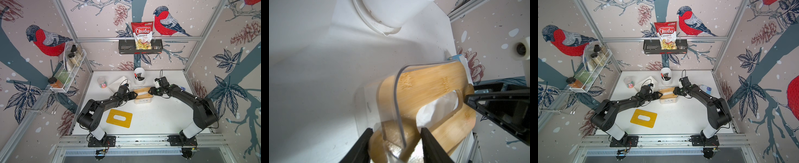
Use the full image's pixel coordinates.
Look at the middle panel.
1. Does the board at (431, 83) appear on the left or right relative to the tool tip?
Right
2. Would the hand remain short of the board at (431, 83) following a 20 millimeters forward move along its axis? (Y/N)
Y
